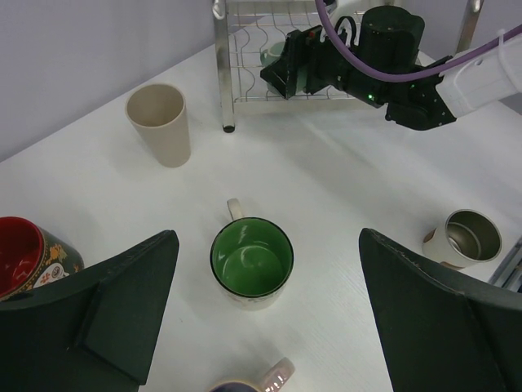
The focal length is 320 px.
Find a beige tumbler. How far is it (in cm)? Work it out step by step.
Pixel: (157, 108)
Opposite edges: (142, 87), (189, 155)
Span in the image = √((189 − 142)² + (155 − 87)²) = 83 px
True span ≈ 13.1 cm
Depth = focal length × true span / span in the image = 320 × 13.1 / 83 = 50.5 cm
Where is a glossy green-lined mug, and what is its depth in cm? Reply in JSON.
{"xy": [250, 252], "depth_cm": 48.9}
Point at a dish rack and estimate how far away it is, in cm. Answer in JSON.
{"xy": [249, 26], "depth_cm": 72.2}
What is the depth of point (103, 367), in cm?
8.5
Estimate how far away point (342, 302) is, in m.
0.471
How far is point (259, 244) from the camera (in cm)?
48.5
